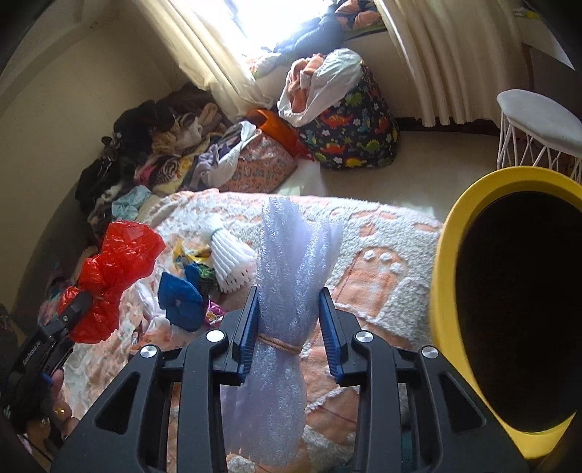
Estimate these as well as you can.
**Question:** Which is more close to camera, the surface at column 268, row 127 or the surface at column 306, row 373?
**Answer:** The surface at column 306, row 373.

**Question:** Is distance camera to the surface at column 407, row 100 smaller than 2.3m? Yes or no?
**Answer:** Yes.

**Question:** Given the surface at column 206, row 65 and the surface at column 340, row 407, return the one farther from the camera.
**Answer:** The surface at column 206, row 65.

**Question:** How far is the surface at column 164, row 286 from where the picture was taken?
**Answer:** About 0.217m.

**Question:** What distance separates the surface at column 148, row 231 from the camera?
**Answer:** About 0.208m.

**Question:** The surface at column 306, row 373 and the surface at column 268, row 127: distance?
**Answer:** About 1.477m.

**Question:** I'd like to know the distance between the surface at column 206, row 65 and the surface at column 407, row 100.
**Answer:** About 1.449m.

